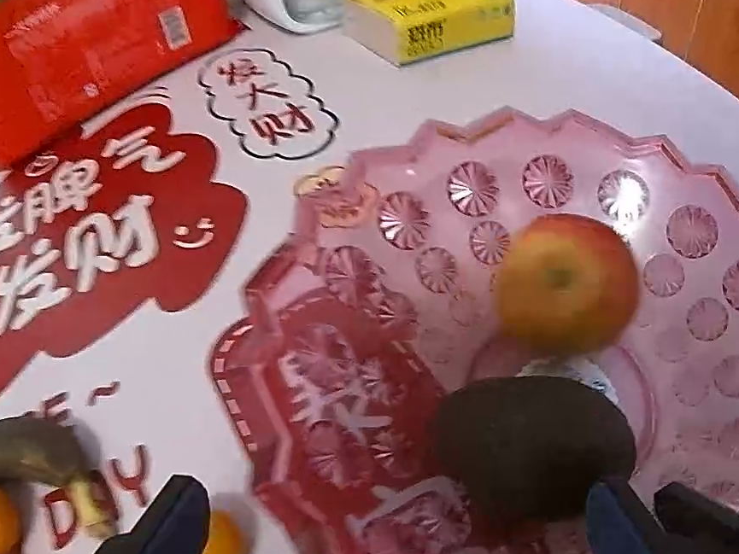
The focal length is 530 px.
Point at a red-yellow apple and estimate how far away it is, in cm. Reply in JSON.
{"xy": [566, 293], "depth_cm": 20.5}
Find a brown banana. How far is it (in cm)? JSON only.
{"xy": [26, 447], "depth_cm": 21.3}
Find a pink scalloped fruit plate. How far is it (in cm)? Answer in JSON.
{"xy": [367, 320], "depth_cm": 23.6}
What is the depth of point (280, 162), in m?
0.352
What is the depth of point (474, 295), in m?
0.266
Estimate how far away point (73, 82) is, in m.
0.374
